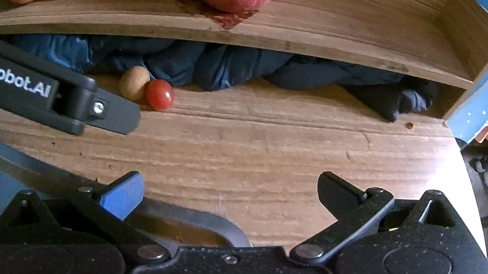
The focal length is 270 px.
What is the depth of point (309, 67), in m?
0.237
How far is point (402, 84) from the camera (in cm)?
23.5
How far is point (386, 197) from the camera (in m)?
0.081
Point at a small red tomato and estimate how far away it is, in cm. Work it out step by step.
Position in the image: (158, 90)
Opposite edges: (159, 79), (159, 110)
Size in the image = 110 − 79 = 31 px
Real size ≈ 2.5 cm
Distance = focal length × real size / size in the image = 270 × 2.5 / 31 = 21.8 cm
